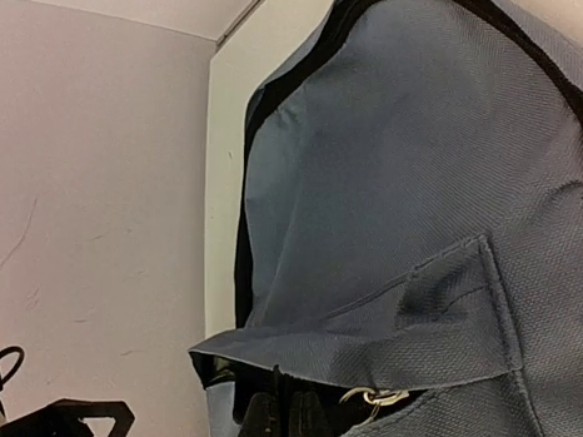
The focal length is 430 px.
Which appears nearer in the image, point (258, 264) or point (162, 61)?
point (258, 264)

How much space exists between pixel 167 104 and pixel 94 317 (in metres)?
0.346

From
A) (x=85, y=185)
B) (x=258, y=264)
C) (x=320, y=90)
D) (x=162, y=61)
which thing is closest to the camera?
(x=320, y=90)

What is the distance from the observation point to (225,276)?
1.834ft

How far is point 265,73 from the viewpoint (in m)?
0.508

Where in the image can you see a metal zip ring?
(372,397)

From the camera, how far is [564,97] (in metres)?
0.143

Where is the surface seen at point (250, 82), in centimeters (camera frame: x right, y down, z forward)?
(-5.4, -17.9, 54.5)

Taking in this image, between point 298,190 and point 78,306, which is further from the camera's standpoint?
point 78,306

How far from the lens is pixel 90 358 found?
53.9 cm

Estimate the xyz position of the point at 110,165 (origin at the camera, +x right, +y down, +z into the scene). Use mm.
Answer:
(-266, -75, 593)

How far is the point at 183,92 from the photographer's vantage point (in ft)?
2.212

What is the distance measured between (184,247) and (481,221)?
0.533m

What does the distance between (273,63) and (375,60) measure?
0.960 feet

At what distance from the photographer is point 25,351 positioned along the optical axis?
490 mm

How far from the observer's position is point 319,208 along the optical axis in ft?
0.860

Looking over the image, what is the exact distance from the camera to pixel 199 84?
69.2cm

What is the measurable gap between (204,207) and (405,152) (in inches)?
19.67
